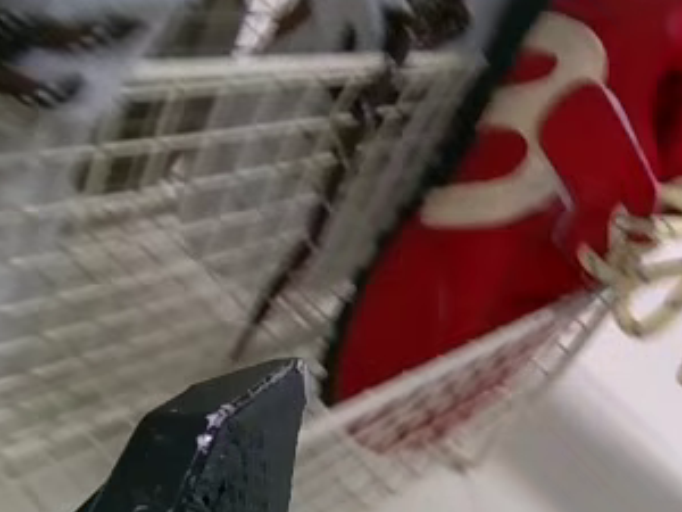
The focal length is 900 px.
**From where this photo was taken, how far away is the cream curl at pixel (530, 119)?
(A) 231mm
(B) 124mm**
A

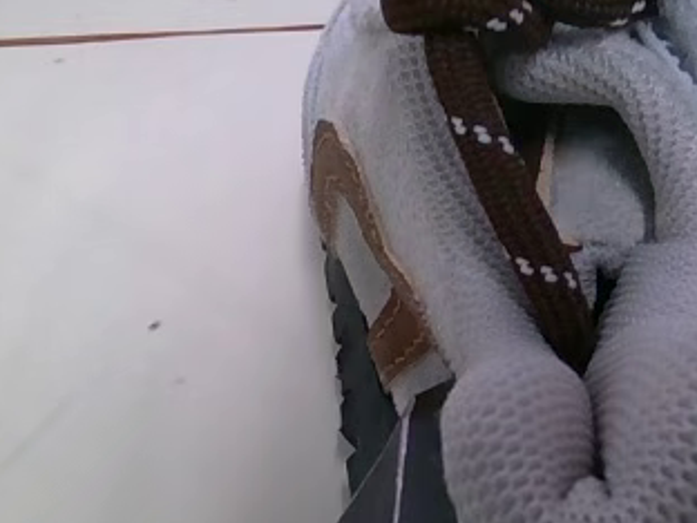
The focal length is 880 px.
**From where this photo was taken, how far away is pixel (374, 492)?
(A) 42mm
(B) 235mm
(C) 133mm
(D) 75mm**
D

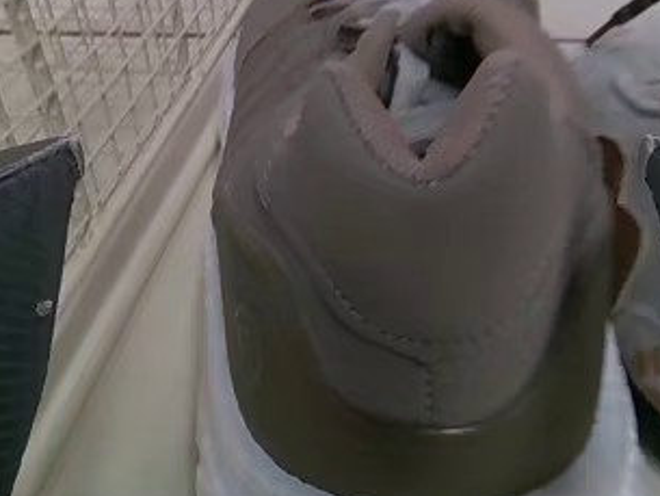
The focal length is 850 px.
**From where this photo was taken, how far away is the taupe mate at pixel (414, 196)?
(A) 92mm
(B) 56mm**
A

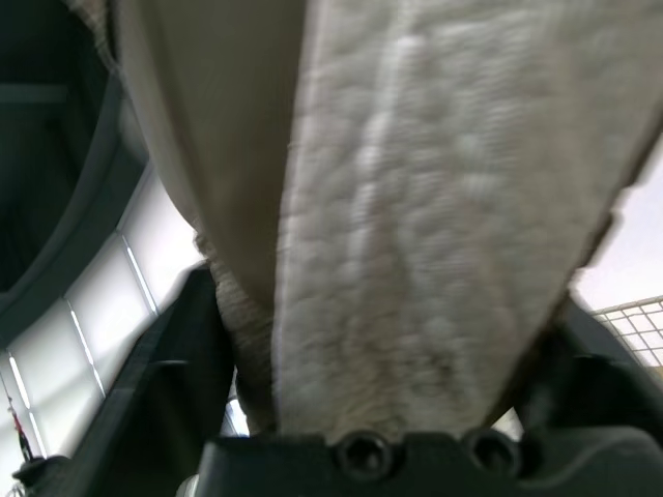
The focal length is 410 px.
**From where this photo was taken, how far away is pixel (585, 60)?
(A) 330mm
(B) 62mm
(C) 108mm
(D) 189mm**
B

